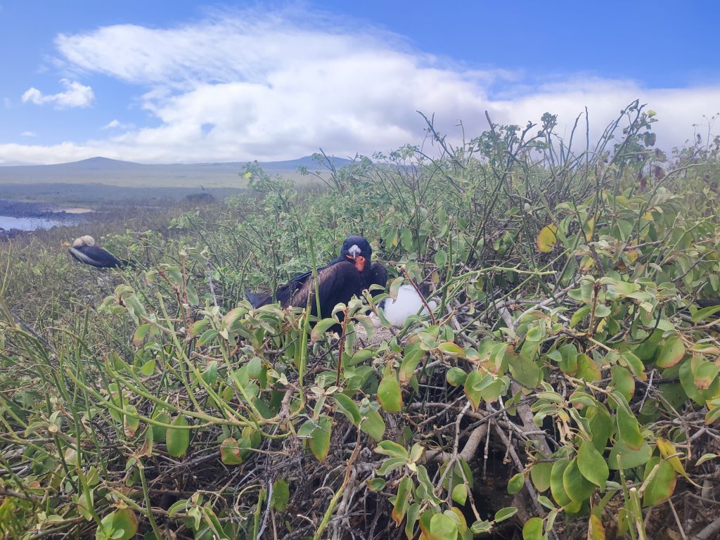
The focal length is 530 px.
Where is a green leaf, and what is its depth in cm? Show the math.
Pixel: (626, 422)
Edges: (615, 391), (636, 449)
Apparent size = √((636 - 615)² + (449 - 391)²) = 62 px
True size ≈ 7.4 cm
Distance from the camera = focal length · true size / apparent size = 530 · 7.4 / 62 = 63.3 cm
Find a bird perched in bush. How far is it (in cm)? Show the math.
Pixel: (330, 280)
Edges: (254, 306), (380, 264)
Apparent size = √((380 - 254)² + (306 - 264)²) = 133 px
True size ≈ 36.7 cm
Distance from the camera = focal length · true size / apparent size = 530 · 36.7 / 133 = 146.2 cm
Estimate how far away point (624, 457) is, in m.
0.68
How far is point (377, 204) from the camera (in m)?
1.50
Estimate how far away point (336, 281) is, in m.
1.48
